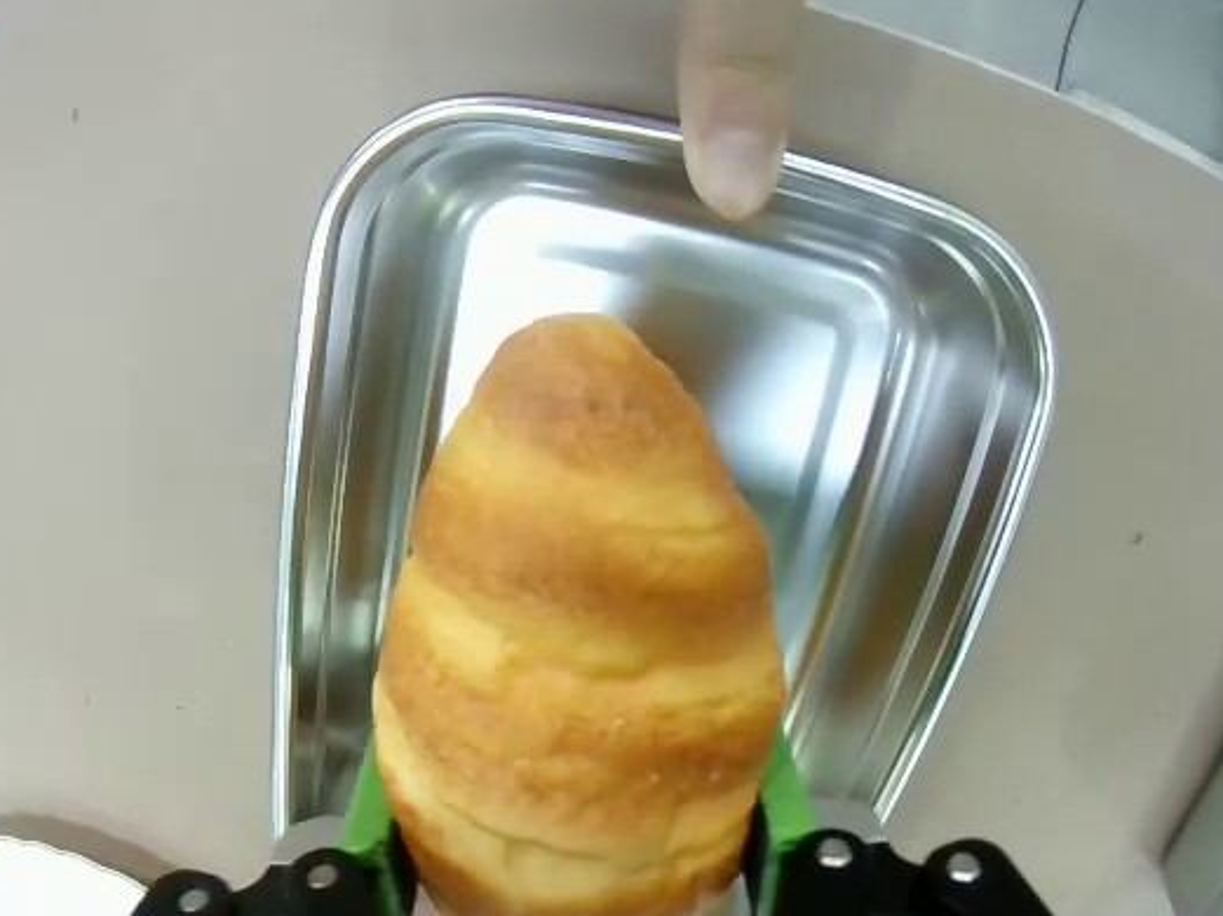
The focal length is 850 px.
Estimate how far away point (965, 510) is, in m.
0.144
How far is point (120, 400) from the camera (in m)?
0.208
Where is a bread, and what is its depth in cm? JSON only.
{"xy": [573, 647], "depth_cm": 9.6}
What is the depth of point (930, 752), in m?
0.212
